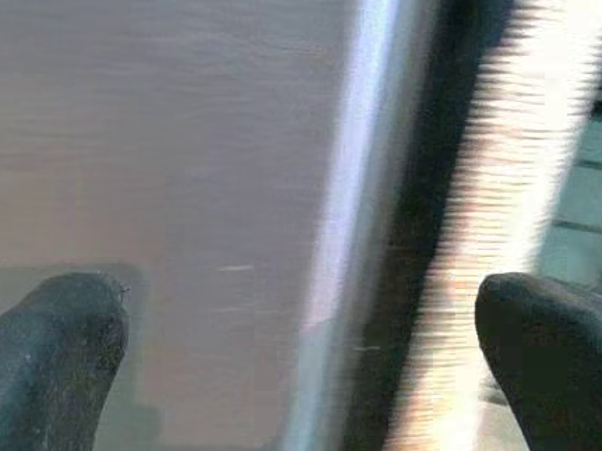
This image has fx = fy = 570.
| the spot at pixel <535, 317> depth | 8.7 cm |
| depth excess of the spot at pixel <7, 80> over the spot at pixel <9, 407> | 5.9 cm |
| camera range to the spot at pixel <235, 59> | 11.3 cm |
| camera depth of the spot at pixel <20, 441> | 5.9 cm |
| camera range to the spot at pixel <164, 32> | 11.2 cm |
